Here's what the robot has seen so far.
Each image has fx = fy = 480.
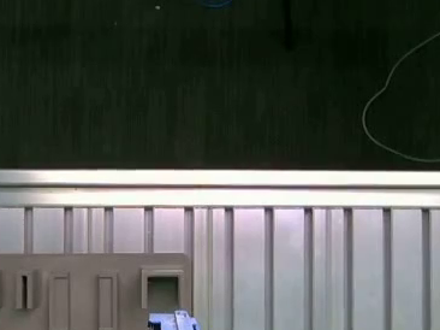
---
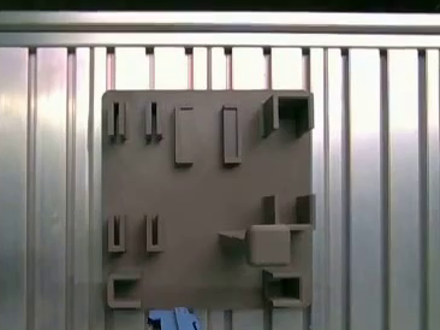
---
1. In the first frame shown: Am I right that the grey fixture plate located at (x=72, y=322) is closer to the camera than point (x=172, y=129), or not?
yes
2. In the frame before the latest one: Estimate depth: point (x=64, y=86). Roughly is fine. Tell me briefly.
The estimated depth of point (x=64, y=86) from the camera is 1293mm.
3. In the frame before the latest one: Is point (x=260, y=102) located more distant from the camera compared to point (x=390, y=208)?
yes
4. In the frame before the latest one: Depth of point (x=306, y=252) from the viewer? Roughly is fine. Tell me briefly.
Point (x=306, y=252) lies at roughly 484mm from the camera.
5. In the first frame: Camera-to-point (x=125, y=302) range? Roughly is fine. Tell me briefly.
The distance from the camera to point (x=125, y=302) is 440mm.
